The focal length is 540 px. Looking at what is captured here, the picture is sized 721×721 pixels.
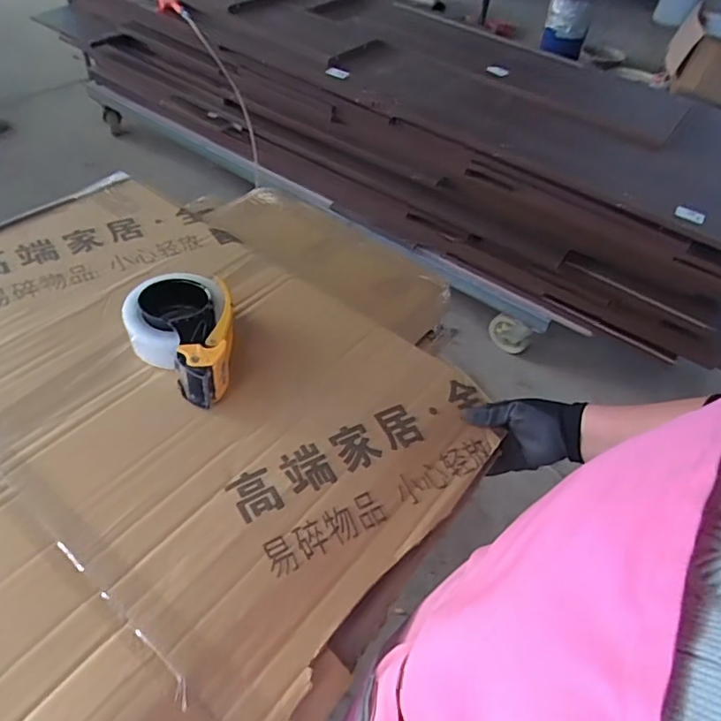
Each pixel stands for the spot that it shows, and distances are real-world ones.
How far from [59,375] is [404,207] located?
127.5cm

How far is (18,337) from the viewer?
0.62 m

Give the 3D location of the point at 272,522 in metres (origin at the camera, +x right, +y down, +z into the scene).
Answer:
(-0.083, 0.154, 0.508)

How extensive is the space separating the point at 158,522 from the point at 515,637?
1.222 feet

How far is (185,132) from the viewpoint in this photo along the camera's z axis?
6.475ft

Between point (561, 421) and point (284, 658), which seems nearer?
point (284, 658)

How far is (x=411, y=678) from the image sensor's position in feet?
1.12

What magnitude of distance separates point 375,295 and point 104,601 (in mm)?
559

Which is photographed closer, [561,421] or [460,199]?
[561,421]

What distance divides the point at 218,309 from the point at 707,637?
20.97 inches

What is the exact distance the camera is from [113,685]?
41.5 cm

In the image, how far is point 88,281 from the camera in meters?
0.69

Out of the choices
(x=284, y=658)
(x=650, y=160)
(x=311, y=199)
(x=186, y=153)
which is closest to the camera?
(x=284, y=658)

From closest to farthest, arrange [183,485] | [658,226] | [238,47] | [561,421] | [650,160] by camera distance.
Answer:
[183,485] < [561,421] < [658,226] < [650,160] < [238,47]

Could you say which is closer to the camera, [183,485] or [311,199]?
[183,485]

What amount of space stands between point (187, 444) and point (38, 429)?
0.499ft

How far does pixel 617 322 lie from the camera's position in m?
1.60

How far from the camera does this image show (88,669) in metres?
0.42

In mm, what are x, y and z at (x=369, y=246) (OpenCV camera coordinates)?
(16, -197, 927)

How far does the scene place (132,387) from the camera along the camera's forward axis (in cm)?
60.1

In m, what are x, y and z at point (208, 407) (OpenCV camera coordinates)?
(-0.167, 0.052, 0.586)

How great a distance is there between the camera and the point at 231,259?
759 mm

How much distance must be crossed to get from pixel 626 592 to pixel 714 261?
1437 millimetres
